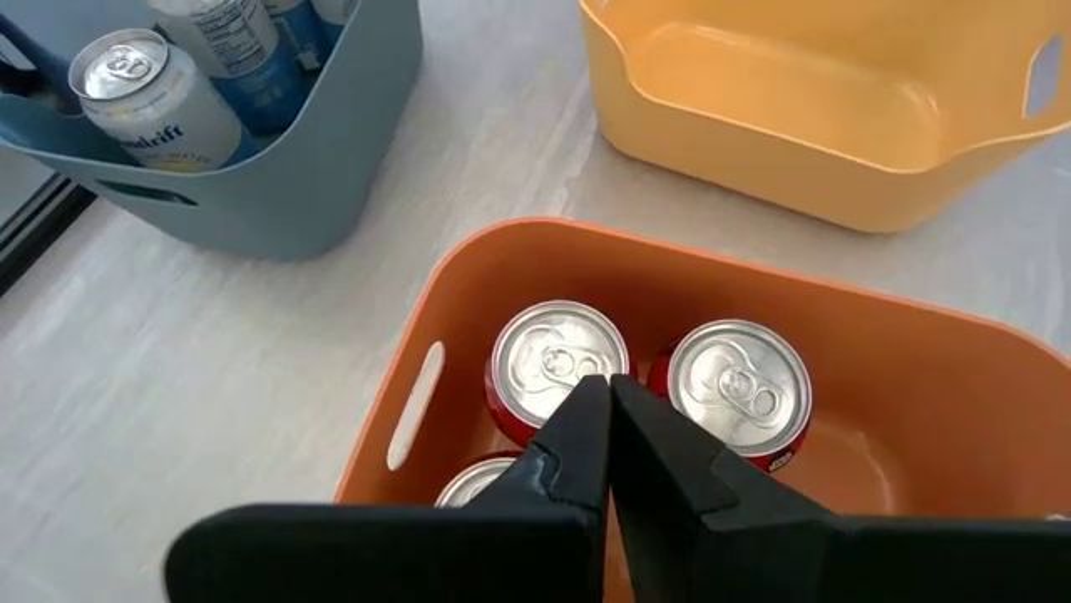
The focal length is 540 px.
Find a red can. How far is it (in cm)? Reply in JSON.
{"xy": [730, 377], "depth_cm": 21.8}
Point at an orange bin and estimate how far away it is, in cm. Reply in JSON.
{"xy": [839, 106], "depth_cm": 43.0}
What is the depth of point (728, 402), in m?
0.21
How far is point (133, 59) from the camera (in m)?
0.30
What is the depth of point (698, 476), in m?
0.07
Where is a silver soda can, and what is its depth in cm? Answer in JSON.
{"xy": [154, 103], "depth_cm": 30.1}
